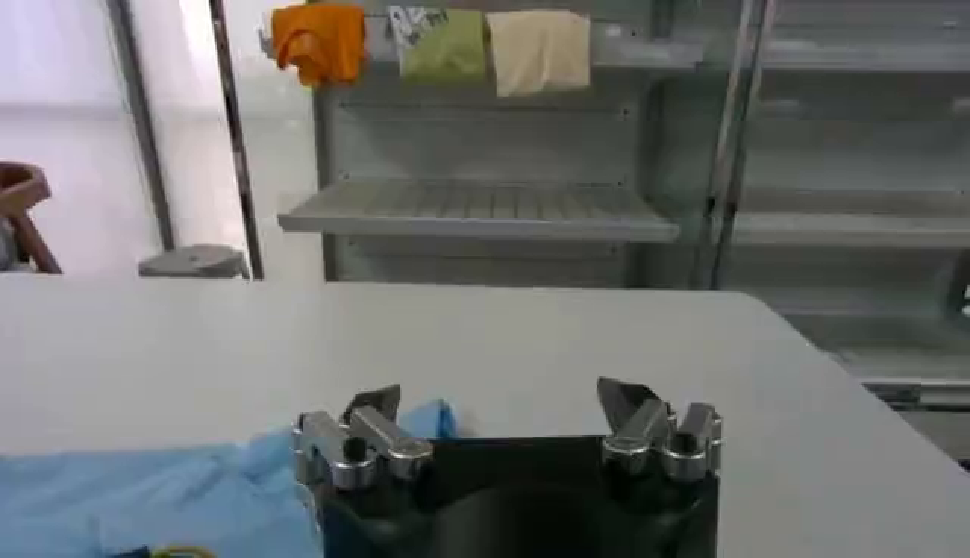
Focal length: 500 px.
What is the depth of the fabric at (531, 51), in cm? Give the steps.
Physical span: about 18.8 cm
Opposite edges: (493, 55), (589, 46)
Span in pixels = sqrt((589 - 493)^2 + (55 - 46)^2) = 96 px
Distance = focal length * physical span / span in pixels = 500 * 18.8 / 96 = 97.9 cm
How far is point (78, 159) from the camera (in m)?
1.731
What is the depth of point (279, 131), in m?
1.617
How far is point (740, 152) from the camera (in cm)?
94.4
